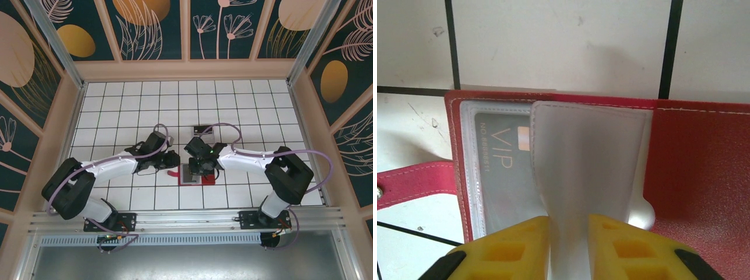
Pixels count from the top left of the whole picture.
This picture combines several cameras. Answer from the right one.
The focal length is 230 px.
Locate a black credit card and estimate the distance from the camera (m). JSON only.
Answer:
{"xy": [499, 175], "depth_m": 0.112}

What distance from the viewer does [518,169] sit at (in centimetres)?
10.8

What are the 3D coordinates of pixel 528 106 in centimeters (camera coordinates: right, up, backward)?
(-1.5, 1.6, -10.2)

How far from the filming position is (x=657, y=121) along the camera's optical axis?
0.090m

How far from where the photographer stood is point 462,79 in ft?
0.384

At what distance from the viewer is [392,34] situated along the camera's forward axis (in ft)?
0.397

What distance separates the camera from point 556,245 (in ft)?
0.341

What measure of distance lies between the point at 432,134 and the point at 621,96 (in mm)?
108

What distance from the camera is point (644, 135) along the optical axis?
92 mm

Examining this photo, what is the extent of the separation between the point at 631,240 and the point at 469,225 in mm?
100

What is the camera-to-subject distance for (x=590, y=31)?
9.4 cm

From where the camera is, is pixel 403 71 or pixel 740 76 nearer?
pixel 740 76

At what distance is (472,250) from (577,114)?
0.198 feet

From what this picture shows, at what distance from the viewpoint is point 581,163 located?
9.8 cm

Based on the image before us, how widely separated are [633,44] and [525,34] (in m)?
0.047

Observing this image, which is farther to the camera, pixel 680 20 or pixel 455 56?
pixel 455 56

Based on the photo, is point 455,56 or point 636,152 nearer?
point 636,152

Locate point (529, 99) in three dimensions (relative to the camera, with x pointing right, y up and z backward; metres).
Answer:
(-0.016, 0.020, -0.107)
